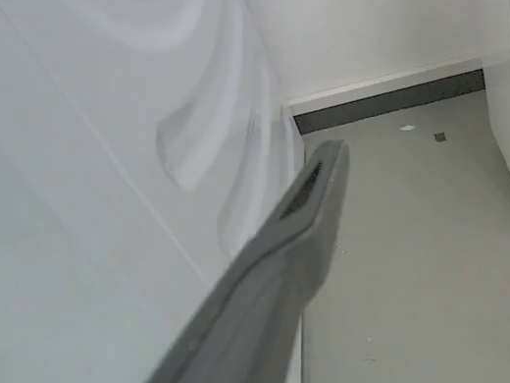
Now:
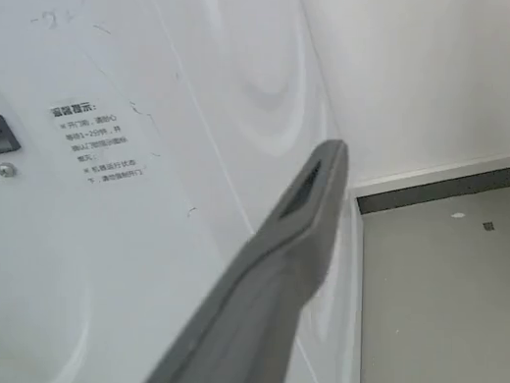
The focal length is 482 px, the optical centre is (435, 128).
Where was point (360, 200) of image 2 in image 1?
[297, 119]
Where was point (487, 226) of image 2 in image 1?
[439, 137]
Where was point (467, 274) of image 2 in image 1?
[417, 189]
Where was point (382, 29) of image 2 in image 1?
out of view
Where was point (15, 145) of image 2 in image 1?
out of view
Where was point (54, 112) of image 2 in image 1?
out of view
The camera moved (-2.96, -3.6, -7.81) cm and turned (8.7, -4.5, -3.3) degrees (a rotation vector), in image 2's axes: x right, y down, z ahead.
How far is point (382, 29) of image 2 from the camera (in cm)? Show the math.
Match in image 1: out of view, so can't triangulate
Depth ≈ 77.8 cm
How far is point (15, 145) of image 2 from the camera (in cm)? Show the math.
Match in image 1: out of view, so can't triangulate
Depth ≈ 26.3 cm
